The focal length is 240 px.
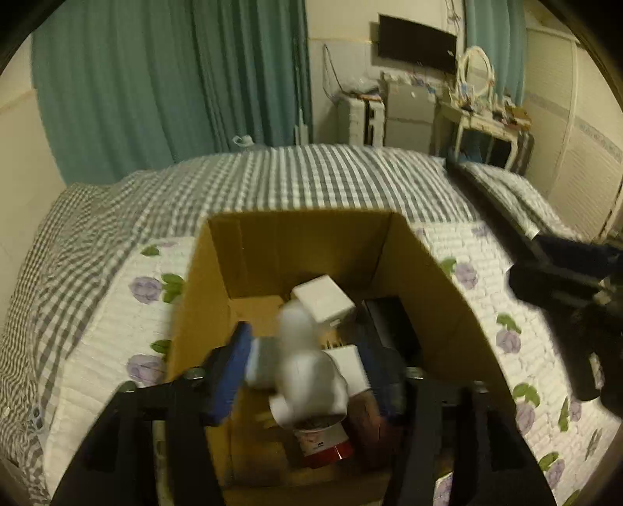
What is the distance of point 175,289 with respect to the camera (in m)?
0.256

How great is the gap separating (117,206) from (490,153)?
2.798 meters

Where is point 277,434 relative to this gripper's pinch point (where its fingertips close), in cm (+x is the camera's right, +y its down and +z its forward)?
(-2.1, 10.5, 3.4)

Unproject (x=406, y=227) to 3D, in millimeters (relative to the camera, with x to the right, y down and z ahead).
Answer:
(95, -36, 203)

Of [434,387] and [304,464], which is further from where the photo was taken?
[304,464]

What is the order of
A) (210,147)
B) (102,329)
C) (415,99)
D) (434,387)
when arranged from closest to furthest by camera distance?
(434,387) < (102,329) < (415,99) < (210,147)

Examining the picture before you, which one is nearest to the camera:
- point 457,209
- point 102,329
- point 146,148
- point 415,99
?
point 102,329

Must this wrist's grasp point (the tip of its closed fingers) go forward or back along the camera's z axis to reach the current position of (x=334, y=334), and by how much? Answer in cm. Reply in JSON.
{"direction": "forward", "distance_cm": 10.4}

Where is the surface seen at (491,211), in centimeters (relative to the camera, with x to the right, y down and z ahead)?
(36.4, -10.5, 34.7)

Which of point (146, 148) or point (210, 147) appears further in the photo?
point (210, 147)

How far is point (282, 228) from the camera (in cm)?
22.0

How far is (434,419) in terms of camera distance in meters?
0.051

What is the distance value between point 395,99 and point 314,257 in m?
1.701

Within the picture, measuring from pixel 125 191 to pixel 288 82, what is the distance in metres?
1.810

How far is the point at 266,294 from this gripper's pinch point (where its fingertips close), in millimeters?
147

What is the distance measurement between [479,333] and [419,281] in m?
0.077

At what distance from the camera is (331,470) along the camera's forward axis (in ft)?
0.463

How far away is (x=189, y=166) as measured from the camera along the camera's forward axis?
0.467m

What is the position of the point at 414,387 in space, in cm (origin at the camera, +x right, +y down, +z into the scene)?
(3.7, 4.1, 6.7)

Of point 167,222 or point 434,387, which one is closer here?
point 434,387

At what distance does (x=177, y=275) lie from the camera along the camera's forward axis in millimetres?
269

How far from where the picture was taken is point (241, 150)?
4.438ft

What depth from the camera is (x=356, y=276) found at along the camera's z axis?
0.268 meters

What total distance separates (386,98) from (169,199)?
165.3cm

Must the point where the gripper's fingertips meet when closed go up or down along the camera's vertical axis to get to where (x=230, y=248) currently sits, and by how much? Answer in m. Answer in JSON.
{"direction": "up", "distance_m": 0.052}

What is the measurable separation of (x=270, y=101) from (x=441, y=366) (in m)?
2.145

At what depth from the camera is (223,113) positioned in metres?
1.714
